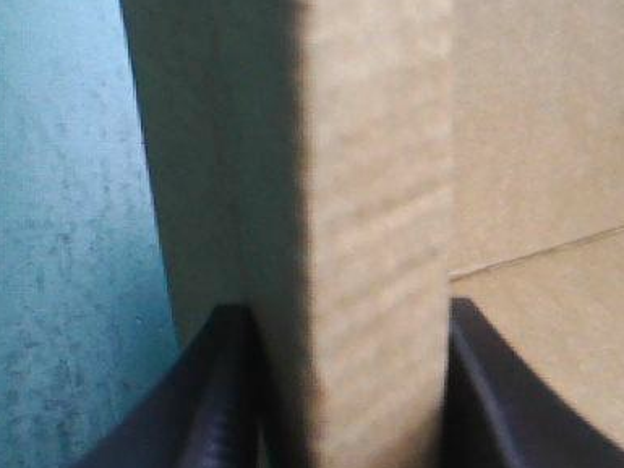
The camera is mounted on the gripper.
1. For this image, determine the depth of the point at <179, 384>.
A) 198mm
B) 94mm
C) 45mm
D) 414mm
B)
2. What distance is the point at <114, 264> from the camera at?
A) 961mm
B) 337mm
C) 200mm
D) 569mm
B)
3. Is the point at <122, 148> more in the foreground than the point at <185, 360>?
A) Yes
B) No
B)
4. What depth would a depth sensor at the camera report for the point at <89, 324>?
A) 113mm
B) 66mm
C) 192mm
D) 328mm
D)
5. How much distance separates the camera from the point at <52, 188>?
A) 183mm
B) 338mm
B)
